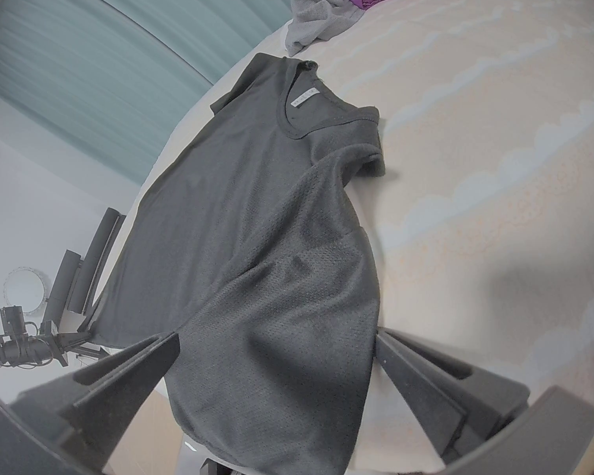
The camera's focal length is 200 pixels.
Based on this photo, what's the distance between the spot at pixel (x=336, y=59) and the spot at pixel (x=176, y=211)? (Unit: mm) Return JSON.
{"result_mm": 314}
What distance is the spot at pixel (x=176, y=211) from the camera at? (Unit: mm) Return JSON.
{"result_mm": 282}
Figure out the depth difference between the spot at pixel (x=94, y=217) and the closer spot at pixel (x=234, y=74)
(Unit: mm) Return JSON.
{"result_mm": 925}
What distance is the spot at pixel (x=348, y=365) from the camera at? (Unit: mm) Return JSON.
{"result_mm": 80}
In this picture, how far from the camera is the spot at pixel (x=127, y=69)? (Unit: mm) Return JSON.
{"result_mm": 977}
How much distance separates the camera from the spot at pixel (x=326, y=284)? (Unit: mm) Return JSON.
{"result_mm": 101}
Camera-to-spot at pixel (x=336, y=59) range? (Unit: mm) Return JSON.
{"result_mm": 208}
